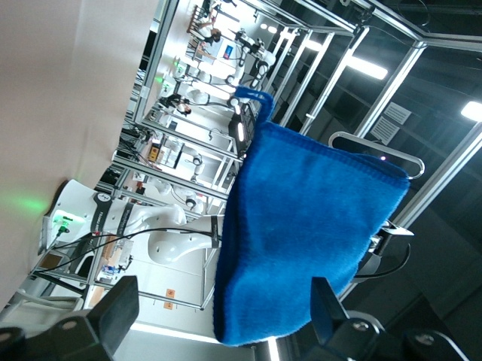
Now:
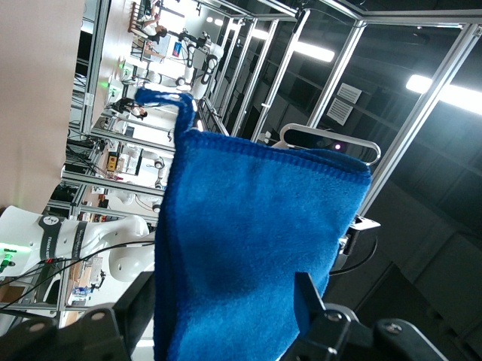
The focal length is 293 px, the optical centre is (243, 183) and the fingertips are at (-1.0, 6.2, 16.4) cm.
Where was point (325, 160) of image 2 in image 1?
[370, 163]
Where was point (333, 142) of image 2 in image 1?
[379, 153]
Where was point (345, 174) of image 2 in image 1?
[385, 177]
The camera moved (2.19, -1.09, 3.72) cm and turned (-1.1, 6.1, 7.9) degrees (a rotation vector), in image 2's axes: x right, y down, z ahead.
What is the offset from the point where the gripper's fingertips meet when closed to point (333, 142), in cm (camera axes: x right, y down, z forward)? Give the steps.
In image 1: (379, 153)
Lens distortion: small
Without the rotation = (379, 153) rotated by (1.1, -6.1, -7.9) degrees = (338, 133)
Disparity in y = 133 - 142 = -9 px, too small to triangulate
Estimated depth ≈ 33.9 cm
Right of the camera = (x - centre x) * depth / focal length = (333 - 243) * 33.9 / 293 = 10.4 cm
Down from the camera = (y - centre y) * depth / focal length = (142 - 183) * 33.9 / 293 = -4.7 cm
Offset = (right, down, depth) - fingertips = (10.4, -4.7, 33.9) - (-1.0, 6.2, 16.4) = (11.4, -10.9, 17.5) cm
If I closed now, would that point be between the fingertips? no
